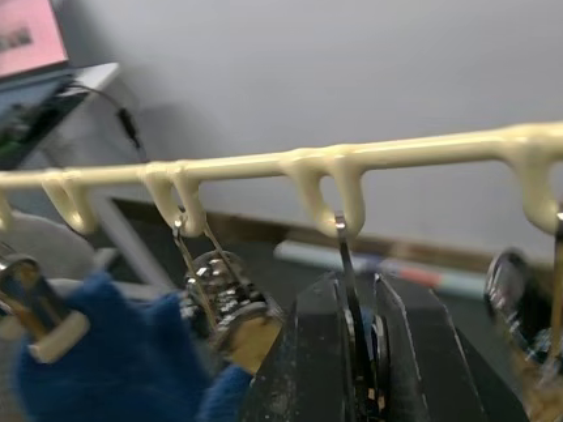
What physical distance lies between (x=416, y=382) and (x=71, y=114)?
99.8cm

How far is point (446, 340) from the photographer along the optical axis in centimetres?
7.2

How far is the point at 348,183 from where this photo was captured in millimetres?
105

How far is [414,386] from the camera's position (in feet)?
0.215

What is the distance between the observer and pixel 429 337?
0.072 meters

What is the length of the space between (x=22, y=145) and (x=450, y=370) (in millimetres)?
983

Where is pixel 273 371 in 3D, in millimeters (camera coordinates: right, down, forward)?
(-1, 22, 70)

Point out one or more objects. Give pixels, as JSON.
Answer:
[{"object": "hanger clip", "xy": [352, 322]}]

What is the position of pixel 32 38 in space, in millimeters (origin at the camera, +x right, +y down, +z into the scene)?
(-510, -352, 1092)

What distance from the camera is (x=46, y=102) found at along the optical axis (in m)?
1.006

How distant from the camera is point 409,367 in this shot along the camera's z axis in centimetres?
6.9

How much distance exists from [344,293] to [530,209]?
39 mm

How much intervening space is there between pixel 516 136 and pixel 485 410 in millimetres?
49

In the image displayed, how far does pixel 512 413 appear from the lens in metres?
0.063

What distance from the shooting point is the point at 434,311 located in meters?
0.079
